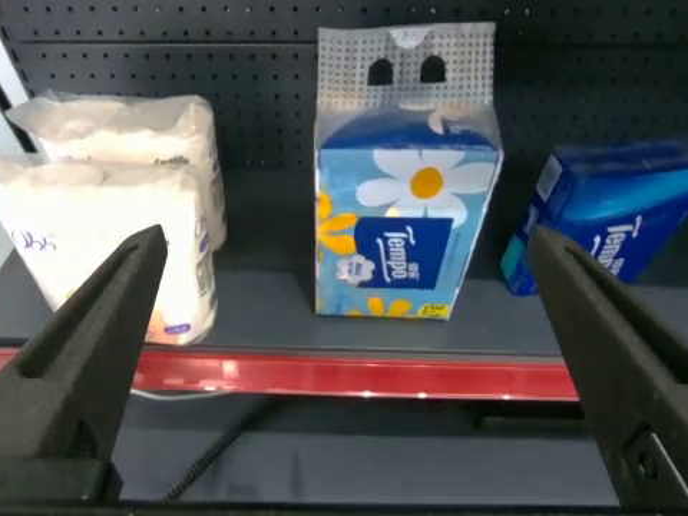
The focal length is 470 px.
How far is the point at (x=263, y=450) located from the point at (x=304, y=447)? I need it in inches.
~2.7 inches.
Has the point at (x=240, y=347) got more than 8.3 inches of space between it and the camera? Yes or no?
Yes.
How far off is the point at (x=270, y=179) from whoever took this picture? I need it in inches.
~24.4 inches.
